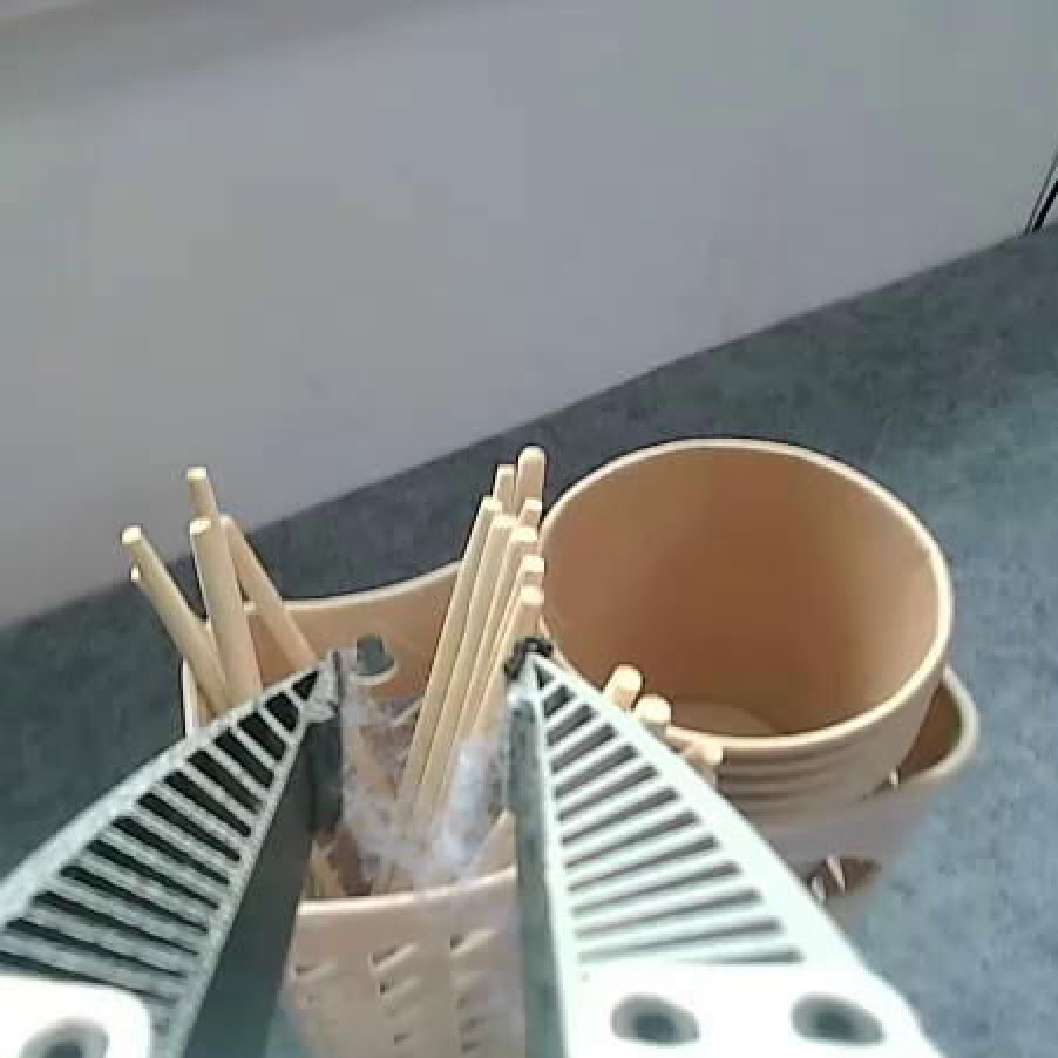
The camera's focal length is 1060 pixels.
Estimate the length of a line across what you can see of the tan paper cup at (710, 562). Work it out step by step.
Actual size ≈ 7.6 cm
Edges: (599, 470), (916, 732)
Size in the image = √((916 - 599)² + (732 - 470)²) = 411 px
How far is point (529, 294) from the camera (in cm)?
47.3
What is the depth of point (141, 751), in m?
0.40
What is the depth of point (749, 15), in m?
0.43
